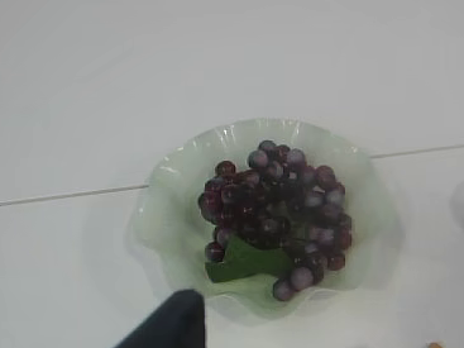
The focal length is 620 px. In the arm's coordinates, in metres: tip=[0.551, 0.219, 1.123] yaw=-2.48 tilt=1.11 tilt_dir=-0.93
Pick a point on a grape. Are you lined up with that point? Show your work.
Grape: at (214, 251)
Where the gripper would land if lowered vertically: below the image
Offset right in the image ≈ -0.080 m
Offset up in the image ≈ 0.244 m
Image right, in the arm's axes = (cos(yaw), sin(yaw)) = (cos(-2.48), sin(-2.48)) = (-0.789, -0.614)
Image up, in the arm's axes = (-sin(yaw), cos(yaw)) = (0.614, -0.789)
Move = offset right * image right + offset up * image up = -0.080 * (-0.789, -0.614) + 0.244 * (0.614, -0.789) = (0.213, -0.143) m
Target = tip + move = (0.551, 0.219) + (0.213, -0.143) = (0.764, 0.076) m
Length of the move = sqrt(0.213^2 + (-0.143)^2) = 0.257 m
Lined up (within 0.02 m)? 0.257 >= 0.02, so no
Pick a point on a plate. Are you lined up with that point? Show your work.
Plate: at (168, 224)
Where the gripper would land if lowered vertically: below the image
Offset right in the image ≈ -0.124 m
Offset up in the image ≈ 0.272 m
Image right, in the arm's axes = (cos(yaw), sin(yaw)) = (cos(-2.48), sin(-2.48)) = (-0.789, -0.614)
Image up, in the arm's axes = (-sin(yaw), cos(yaw)) = (0.614, -0.789)
Move = offset right * image right + offset up * image up = -0.124 * (-0.789, -0.614) + 0.272 * (0.614, -0.789) = (0.265, -0.138) m
Target = tip + move = (0.551, 0.219) + (0.265, -0.138) = (0.816, 0.081) m
Length of the move = sqrt(0.265^2 + (-0.138)^2) = 0.299 m
Lined up (within 0.02 m)? 0.299 >= 0.02, so no
